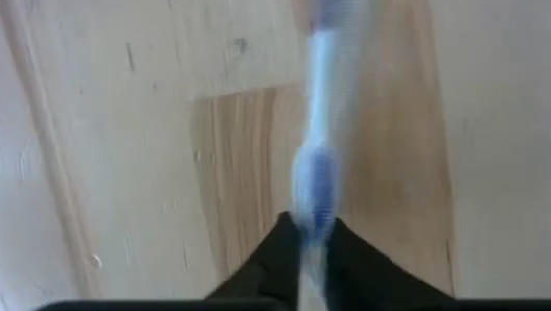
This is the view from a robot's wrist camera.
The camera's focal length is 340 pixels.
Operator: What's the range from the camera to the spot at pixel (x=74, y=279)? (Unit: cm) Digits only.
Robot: 14.1
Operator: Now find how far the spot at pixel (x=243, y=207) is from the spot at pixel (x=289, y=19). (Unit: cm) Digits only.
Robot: 7.5
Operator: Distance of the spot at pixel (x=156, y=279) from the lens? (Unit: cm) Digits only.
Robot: 13.7
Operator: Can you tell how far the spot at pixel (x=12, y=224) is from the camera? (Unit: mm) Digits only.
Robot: 143
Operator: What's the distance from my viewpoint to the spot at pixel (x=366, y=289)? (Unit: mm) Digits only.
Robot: 62
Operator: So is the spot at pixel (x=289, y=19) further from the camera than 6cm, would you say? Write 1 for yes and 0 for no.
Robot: 1
